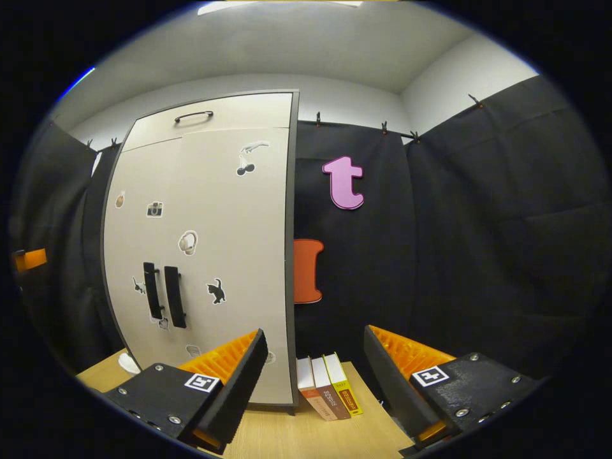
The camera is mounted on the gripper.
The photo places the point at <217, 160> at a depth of 41.0 centimeters.
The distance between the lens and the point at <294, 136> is 43.7 centimeters.
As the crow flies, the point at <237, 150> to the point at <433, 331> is 115.0 centimeters.
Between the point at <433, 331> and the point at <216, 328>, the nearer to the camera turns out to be the point at <216, 328>.
